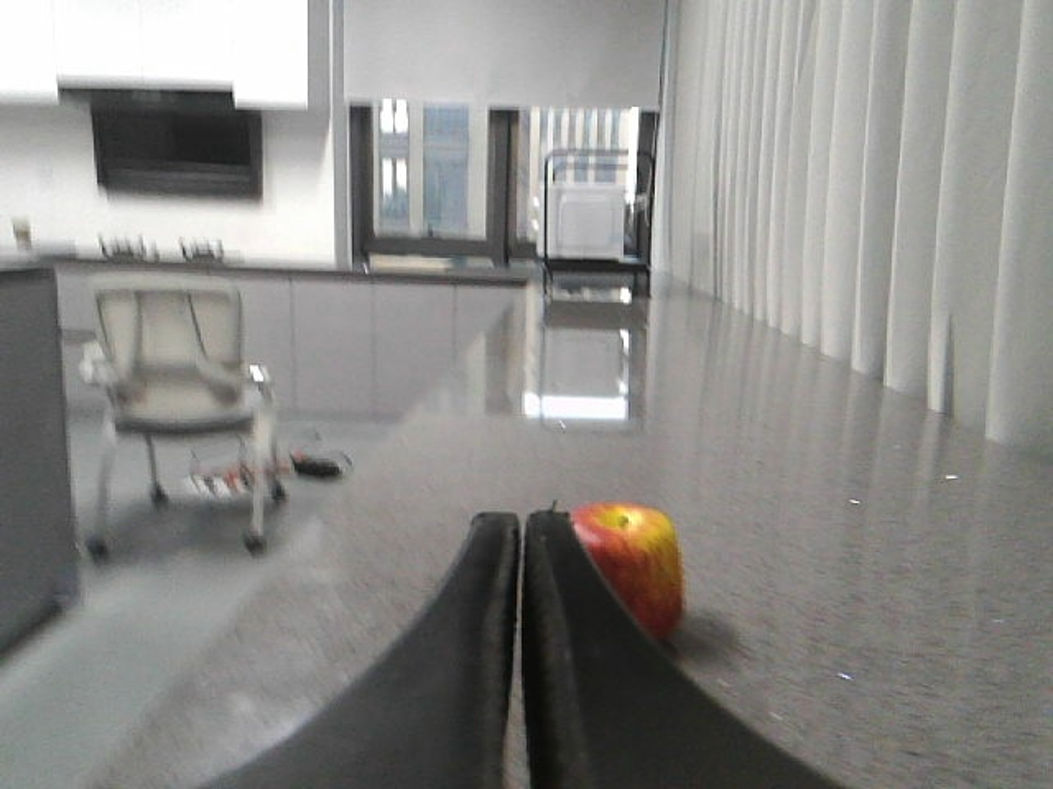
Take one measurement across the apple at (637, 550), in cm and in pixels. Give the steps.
True size: about 7.2 cm
Opposite edges: (605, 502), (681, 615)
Apparent size = sqrt((681 - 605)^2 + (615 - 502)^2) = 136 px
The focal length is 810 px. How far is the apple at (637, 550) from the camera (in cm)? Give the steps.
Distance = focal length * true size / apparent size = 810 * 7.2 / 136 = 42.9 cm
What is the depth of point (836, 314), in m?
1.472
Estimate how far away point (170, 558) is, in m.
2.612
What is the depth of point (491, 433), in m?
0.879
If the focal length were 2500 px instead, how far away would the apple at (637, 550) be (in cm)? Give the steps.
Distance = focal length * true size / apparent size = 2500 * 7.2 / 136 = 132.4 cm
